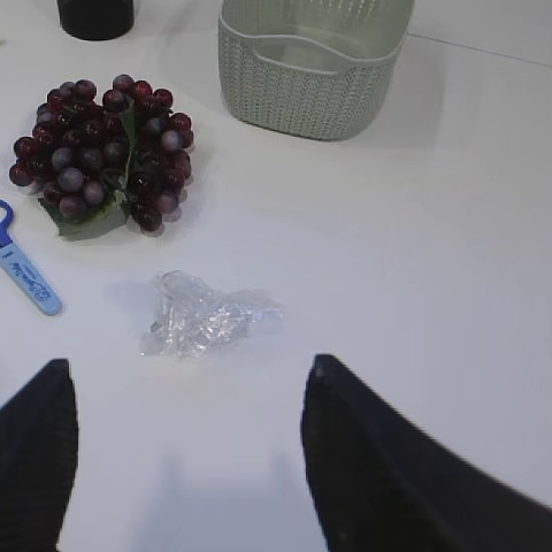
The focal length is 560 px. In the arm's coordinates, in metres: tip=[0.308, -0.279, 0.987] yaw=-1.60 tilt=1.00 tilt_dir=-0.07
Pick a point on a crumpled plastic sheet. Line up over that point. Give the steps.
Crumpled plastic sheet: at (202, 313)
Spot straight below the gripper: (155, 523)
Gap right in the picture ≈ 0.030 m
Gap up in the picture ≈ 0.131 m
Picture right, in the arm's axes = (cos(yaw), sin(yaw)) = (cos(-1.60), sin(-1.60)) = (-0.029, -1.000)
Picture up, in the arm's axes = (-sin(yaw), cos(yaw)) = (1.000, -0.029)
Move = gap right × picture right + gap up × picture up = 0.030 × (-0.029, -1.000) + 0.131 × (1.000, -0.029) = (0.130, -0.034) m
New position = tip + move = (0.308, -0.279) + (0.130, -0.034) = (0.438, -0.313) m
Distance to move = √(0.130² + (-0.034)²) = 0.134 m
Lined up already (within 0.02 m)? 0.134 ≥ 0.02, so no
